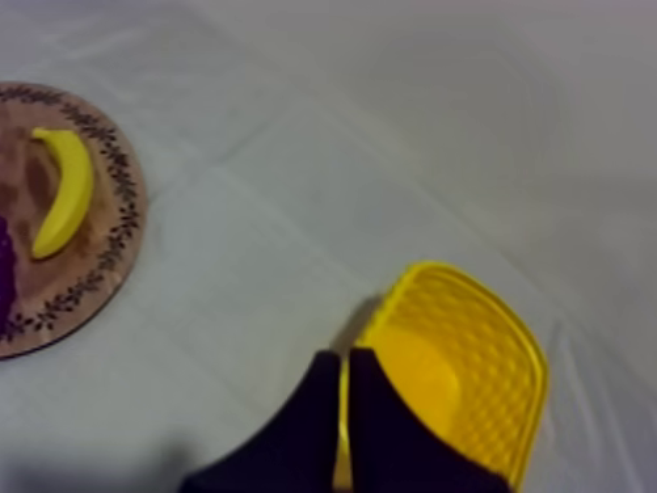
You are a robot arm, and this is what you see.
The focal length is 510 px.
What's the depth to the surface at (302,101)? 61.8 centimetres
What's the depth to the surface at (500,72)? 53.1 centimetres
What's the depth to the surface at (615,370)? 61.6 centimetres
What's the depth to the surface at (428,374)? 47.9 centimetres
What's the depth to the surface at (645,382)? 63.0 centimetres
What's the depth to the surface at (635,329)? 60.8 centimetres
